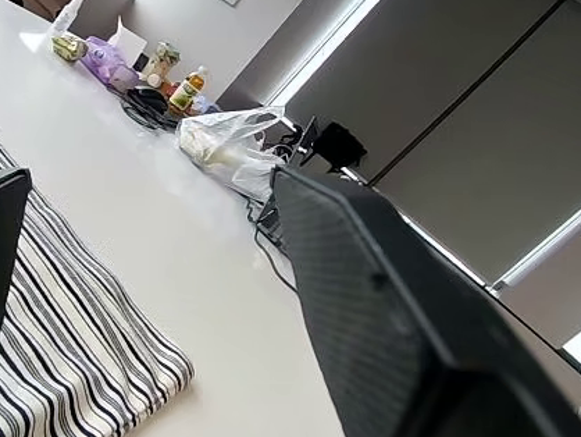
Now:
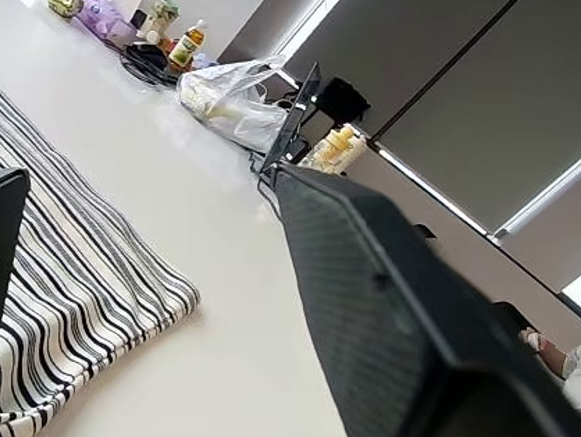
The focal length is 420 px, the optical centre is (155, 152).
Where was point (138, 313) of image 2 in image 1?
[129, 394]
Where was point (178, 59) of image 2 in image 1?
[178, 102]
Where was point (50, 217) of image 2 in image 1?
[42, 284]
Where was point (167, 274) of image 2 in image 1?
[160, 346]
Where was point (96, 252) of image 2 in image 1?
[87, 323]
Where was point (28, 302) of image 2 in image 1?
[13, 387]
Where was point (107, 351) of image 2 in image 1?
out of view
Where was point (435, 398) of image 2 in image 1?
on the gripper
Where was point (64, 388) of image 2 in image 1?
out of view
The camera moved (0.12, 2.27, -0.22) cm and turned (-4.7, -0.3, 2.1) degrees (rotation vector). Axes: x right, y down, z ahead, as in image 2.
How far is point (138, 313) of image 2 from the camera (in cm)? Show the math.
Same point in image 1: (129, 394)
Lens distortion: small
Corrected for the turn = (129, 394) rotated by (4.7, 0.3, -2.1) degrees = (140, 351)
Disparity in y = 351 - 313 = 38 px
Pixels from centre = 351 - 152 = 199 px
Depth = (focal length * move down - pixels from centre * move ahead) / disparity = (420 * 2.27 - 199 * (-0.22)) / 38 = (953.4 - (-43.78)) / 38 = 997.18 / 38 = 26.2 cm
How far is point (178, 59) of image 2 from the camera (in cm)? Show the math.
Same point in image 1: (178, 102)
Lens distortion: small
Corrected for the turn = (178, 102) rotated by (4.7, 0.3, -2.1) degrees = (178, 66)
Disparity in y = 66 - 59 = 7 px, too small to triangulate
Estimated depth: about 119.0 cm
